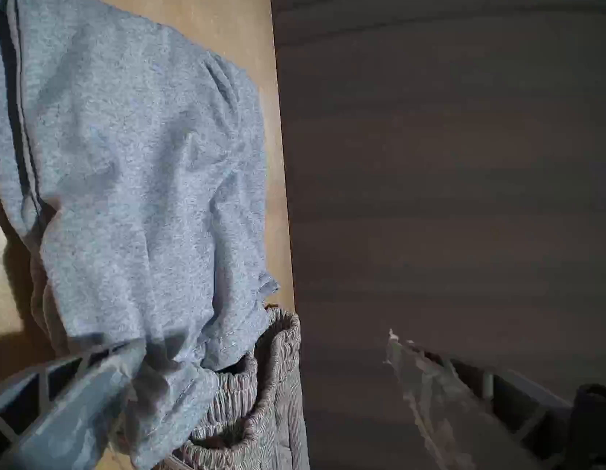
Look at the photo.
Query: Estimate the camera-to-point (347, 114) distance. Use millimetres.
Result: Approximately 876 mm.
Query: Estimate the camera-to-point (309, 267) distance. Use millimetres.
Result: Approximately 977 mm.
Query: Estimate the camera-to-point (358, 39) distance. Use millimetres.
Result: Approximately 832 mm.
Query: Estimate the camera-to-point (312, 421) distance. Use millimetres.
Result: Approximately 1054 mm.
